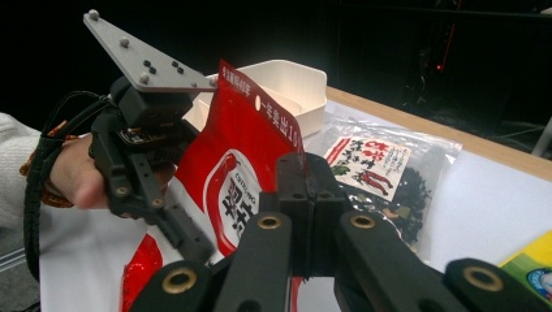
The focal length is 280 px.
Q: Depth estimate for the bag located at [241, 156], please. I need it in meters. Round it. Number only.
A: 0.15
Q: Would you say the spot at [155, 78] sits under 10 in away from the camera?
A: Yes.
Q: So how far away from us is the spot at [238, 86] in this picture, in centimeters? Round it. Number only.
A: 15
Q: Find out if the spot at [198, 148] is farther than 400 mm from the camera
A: No.
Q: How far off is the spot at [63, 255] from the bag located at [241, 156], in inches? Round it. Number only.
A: 10
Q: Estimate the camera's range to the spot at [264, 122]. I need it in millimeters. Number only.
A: 131
